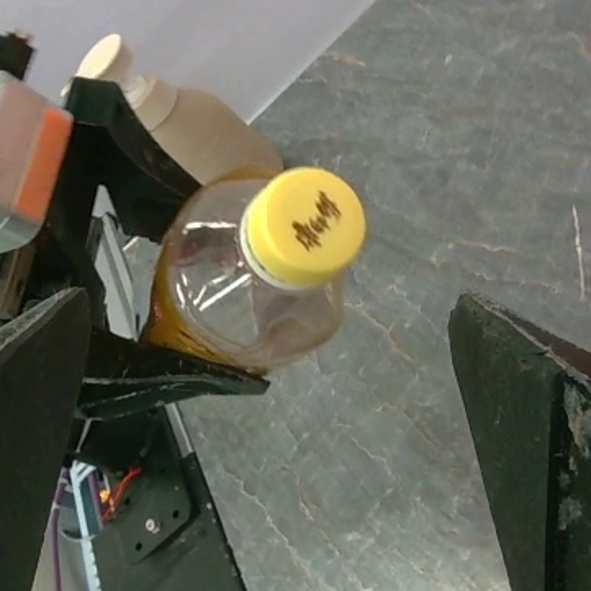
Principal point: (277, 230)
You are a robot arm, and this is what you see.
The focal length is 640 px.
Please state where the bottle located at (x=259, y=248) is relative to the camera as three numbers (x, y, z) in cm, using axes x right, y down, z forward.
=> (-0.5, 0.5, 16.4)
